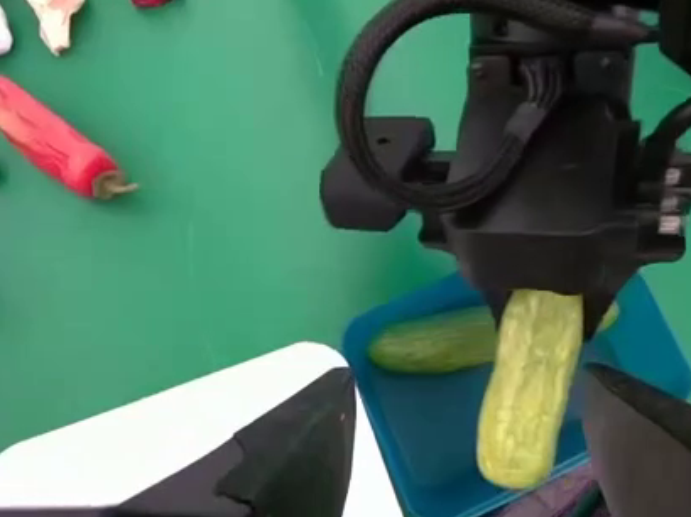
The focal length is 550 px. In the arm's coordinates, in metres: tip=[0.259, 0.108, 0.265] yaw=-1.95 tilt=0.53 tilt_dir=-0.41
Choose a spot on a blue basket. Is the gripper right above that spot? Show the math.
Blue basket: at (401, 423)
Spot straight below the gripper: (423, 391)
Gap right in the image ≈ -0.015 m
Gap up in the image ≈ -0.021 m
Image right, in the arm's axes = (cos(yaw), sin(yaw)) = (cos(-1.95), sin(-1.95)) = (-0.370, -0.929)
Image up, in the arm's axes = (-sin(yaw), cos(yaw)) = (0.929, -0.370)
Move = gap right × image right + gap up × image up = -0.015 × (-0.370, -0.929) + (-0.021) × (0.929, -0.370) = (-0.014, 0.022) m
New position = tip + move = (0.259, 0.108) + (-0.014, 0.022) = (0.245, 0.130) m
Length of the move = √((-0.014)² + 0.022²) = 0.026 m
Lined up (within 0.02 m)? 0.026 ≥ 0.02, so no
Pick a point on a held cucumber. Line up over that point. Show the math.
Held cucumber: at (531, 391)
Spot straight below the gripper: (423, 391)
Gap right in the image ≈ 0.033 m
Gap up in the image ≈ 0.000 m
Image right, in the arm's axes = (cos(yaw), sin(yaw)) = (cos(-1.95), sin(-1.95)) = (-0.370, -0.929)
Image up, in the arm's axes = (-sin(yaw), cos(yaw)) = (0.929, -0.370)
Move = gap right × image right + gap up × image up = 0.033 × (-0.370, -0.929) + 0.000 × (0.929, -0.370) = (-0.012, -0.031) m
New position = tip + move = (0.259, 0.108) + (-0.012, -0.031) = (0.247, 0.077) m
Length of the move = √((-0.012)² + (-0.031)²) = 0.033 m
Lined up before moving (within 0.02 m)? 0.033 ≥ 0.02, so no
